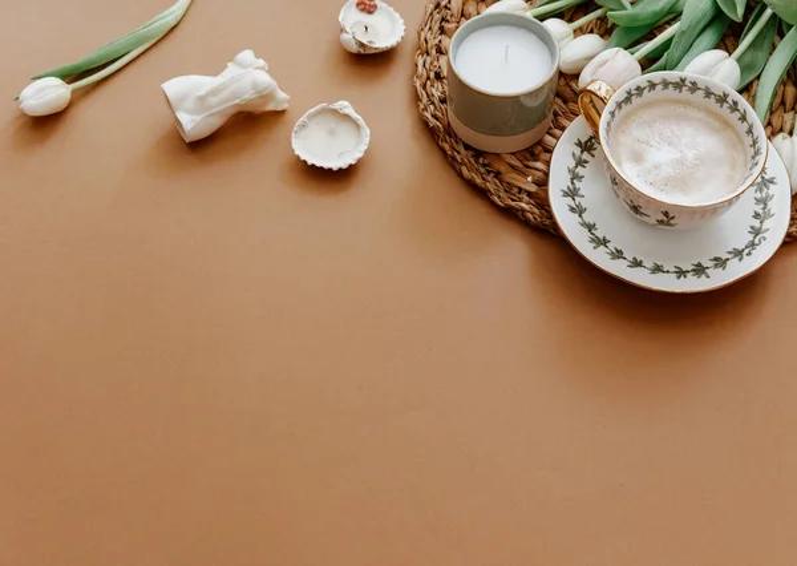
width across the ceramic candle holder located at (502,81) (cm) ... 6.8
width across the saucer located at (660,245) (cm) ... 14.1
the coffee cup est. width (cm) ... 9.4
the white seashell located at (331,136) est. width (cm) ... 5.2
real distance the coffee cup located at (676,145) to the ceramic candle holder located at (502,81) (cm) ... 11.5
